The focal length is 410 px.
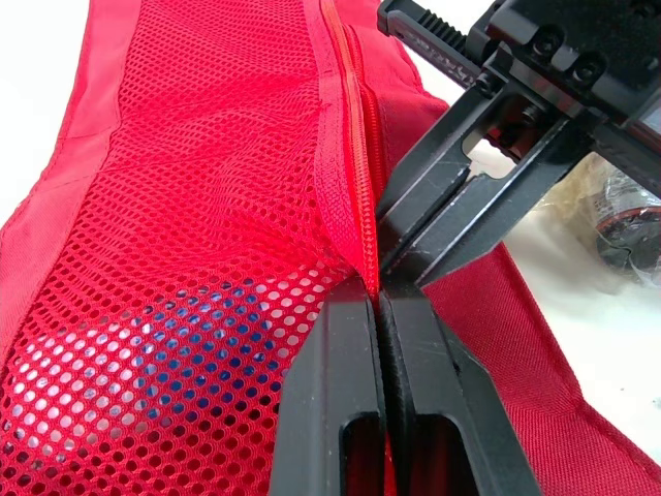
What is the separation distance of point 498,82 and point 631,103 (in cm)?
3.2

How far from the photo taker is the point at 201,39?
177 mm

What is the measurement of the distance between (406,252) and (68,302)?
0.095 metres

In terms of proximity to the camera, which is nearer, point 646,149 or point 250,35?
point 646,149

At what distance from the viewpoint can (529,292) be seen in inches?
5.14

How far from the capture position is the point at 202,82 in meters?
0.166

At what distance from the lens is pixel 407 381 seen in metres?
0.061

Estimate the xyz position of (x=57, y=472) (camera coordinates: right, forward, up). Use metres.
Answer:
(-0.063, 0.092, -0.051)

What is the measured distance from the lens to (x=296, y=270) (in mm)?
108

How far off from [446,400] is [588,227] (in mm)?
112

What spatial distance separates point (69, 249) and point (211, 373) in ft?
0.214

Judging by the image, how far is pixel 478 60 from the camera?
11.4 cm

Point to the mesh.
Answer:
(186, 206)

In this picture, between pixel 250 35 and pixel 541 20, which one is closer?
pixel 541 20

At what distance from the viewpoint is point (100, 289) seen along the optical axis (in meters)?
0.114

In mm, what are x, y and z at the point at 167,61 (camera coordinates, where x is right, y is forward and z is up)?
(-71, 175, 82)

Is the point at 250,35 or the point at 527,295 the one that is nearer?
the point at 527,295

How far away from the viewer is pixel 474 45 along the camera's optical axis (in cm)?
11.2
